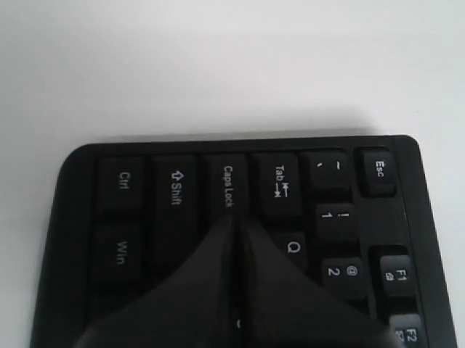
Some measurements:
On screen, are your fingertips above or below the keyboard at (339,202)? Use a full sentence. In the photo, the fingertips are below the keyboard at (339,202).
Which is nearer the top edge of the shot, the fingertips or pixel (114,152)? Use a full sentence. Pixel (114,152) is closer to the top edge than the fingertips.
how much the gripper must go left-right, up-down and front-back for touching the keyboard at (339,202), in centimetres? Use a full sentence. The TCP reaches the keyboard after a tool-frame translation of 3.8 cm to the right, 1.3 cm up and 1.6 cm forward.
